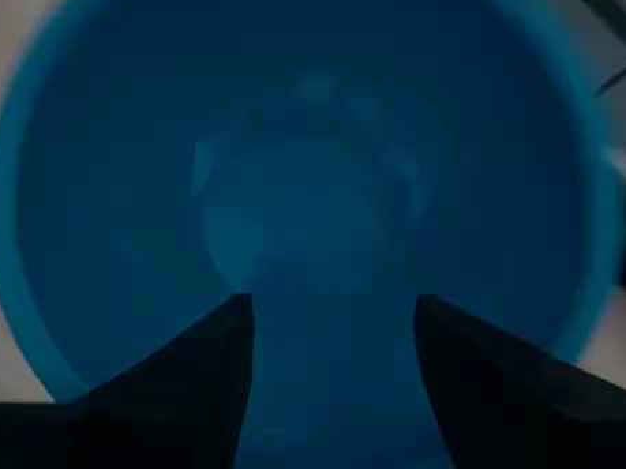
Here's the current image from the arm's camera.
Input: delta depth the surface at (293, 284) vs the surface at (86, 385)? Answer in metres.
Output: Along the viewing axis, the surface at (293, 284) lies beyond the surface at (86, 385) by 0.063m.
Input: delta depth the surface at (322, 68) vs the surface at (41, 59)? Answer in metres.
Output: Along the viewing axis, the surface at (322, 68) lies beyond the surface at (41, 59) by 0.041m.
Input: delta depth the surface at (251, 192) vs the surface at (483, 92)? Answer in metres.
Output: Along the viewing axis, the surface at (251, 192) lies beyond the surface at (483, 92) by 0.035m.
Input: Compute the depth of the surface at (6, 42) in camera coordinates. Answer in metres.
Output: Seen from the camera, the surface at (6, 42) lies at a depth of 0.173m.
Input: If you measured straight from the surface at (41, 59) to the surface at (322, 68) with a ruler, what would you get? Answer in metres.
Output: Straight-line distance, the surface at (41, 59) to the surface at (322, 68): 0.081m.
Input: Give me the direct distance from the surface at (6, 42) to the surface at (251, 192). Answer in metres.
Output: The direct distance between the surface at (6, 42) and the surface at (251, 192) works out to 0.121m.
Input: How far off is the surface at (86, 385) from the surface at (483, 92)? Answer in metres.
Output: A straight line from the surface at (483, 92) to the surface at (86, 385) would be 0.127m long.
